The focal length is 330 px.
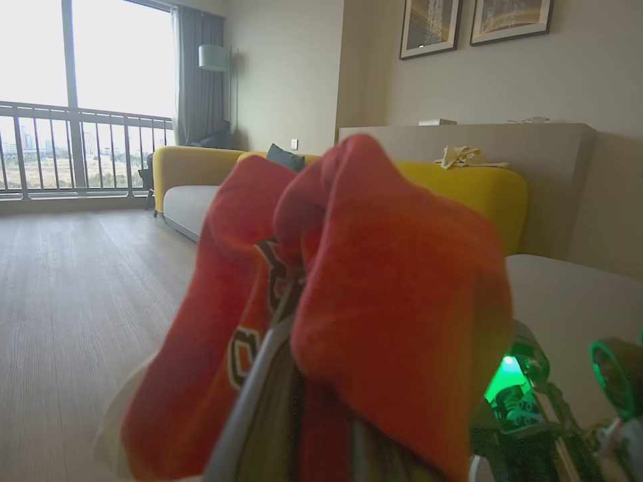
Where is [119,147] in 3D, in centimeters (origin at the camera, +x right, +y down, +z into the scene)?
(-193.7, -89.8, 315.2)

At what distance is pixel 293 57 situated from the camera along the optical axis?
2.378 meters

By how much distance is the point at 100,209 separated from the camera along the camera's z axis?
2.944 m

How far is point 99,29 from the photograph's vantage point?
285.9 cm

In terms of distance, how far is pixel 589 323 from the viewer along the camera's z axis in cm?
63.2

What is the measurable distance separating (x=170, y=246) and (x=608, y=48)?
2.488 metres

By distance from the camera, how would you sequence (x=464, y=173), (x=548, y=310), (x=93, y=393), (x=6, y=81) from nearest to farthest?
(x=548, y=310), (x=93, y=393), (x=464, y=173), (x=6, y=81)

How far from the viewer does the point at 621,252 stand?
134.5cm

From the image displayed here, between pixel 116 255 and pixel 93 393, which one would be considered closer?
pixel 93 393

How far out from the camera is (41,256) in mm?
1804

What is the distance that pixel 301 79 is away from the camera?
235.3cm

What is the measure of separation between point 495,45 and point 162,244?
7.358 ft

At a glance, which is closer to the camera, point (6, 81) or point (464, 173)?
point (464, 173)

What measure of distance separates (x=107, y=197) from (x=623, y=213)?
3658 mm

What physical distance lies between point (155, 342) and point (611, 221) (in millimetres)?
1902

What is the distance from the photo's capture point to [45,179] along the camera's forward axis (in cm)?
285.2

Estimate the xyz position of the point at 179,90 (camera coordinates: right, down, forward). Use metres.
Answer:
(-1.341, -1.424, 3.069)

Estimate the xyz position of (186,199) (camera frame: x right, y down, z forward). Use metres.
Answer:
(-0.873, -0.268, 2.148)

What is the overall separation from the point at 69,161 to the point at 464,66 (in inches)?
129.87

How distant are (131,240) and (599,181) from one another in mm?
2611

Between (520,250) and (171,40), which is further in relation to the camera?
(171,40)

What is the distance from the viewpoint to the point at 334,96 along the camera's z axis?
2.124 m

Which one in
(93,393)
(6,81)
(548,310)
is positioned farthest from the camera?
(6,81)
